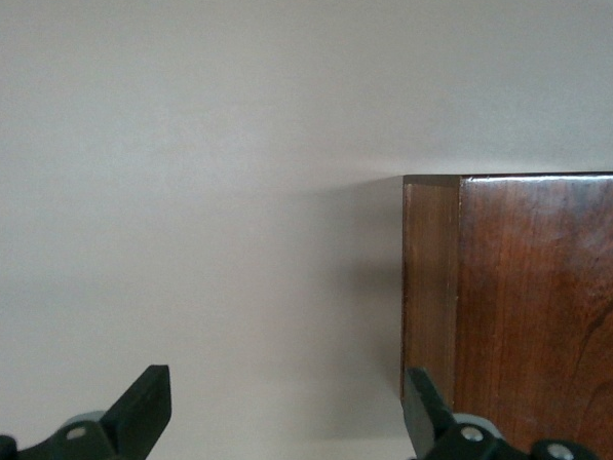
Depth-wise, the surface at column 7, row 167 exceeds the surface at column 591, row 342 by 19 cm.
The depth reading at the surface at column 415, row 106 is 55 cm.
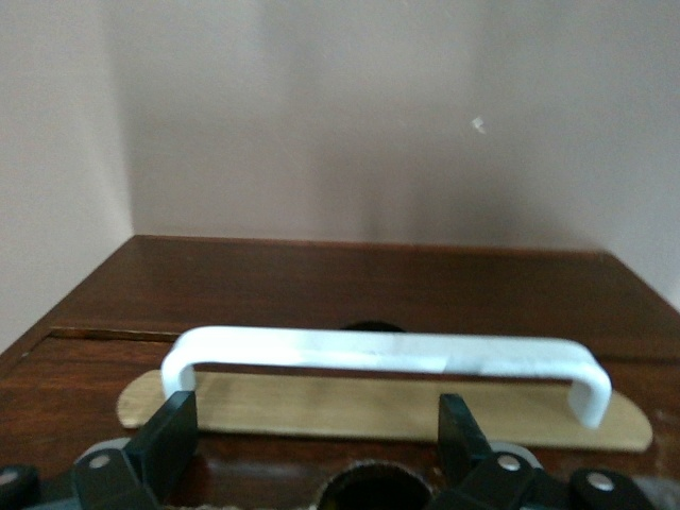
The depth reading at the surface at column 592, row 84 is 24 cm.
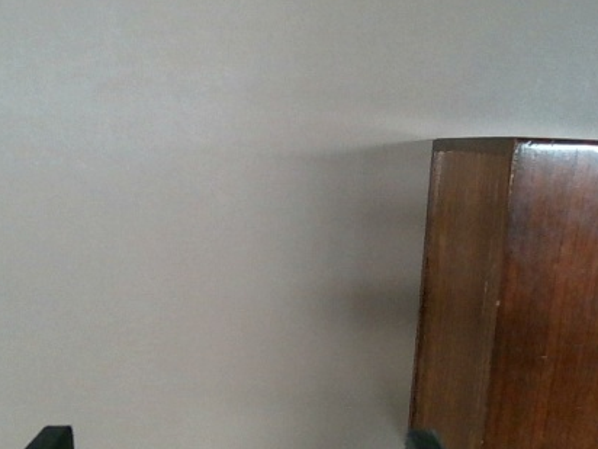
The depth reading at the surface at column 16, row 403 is 62 cm.
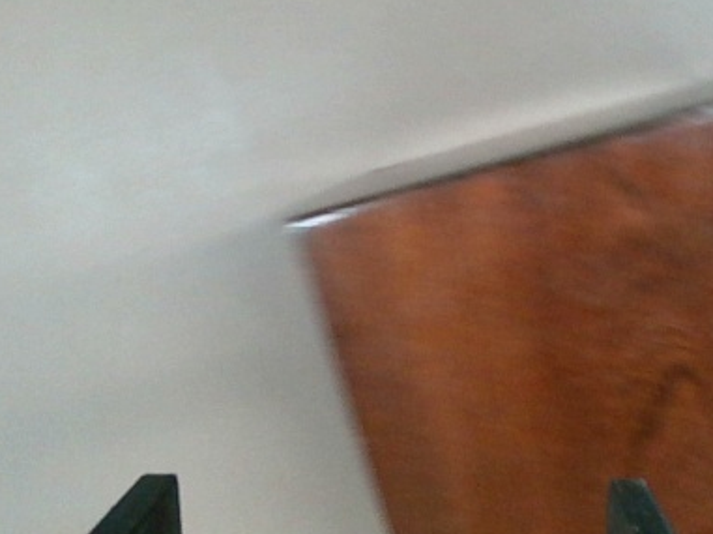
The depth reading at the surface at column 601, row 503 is 35 cm.
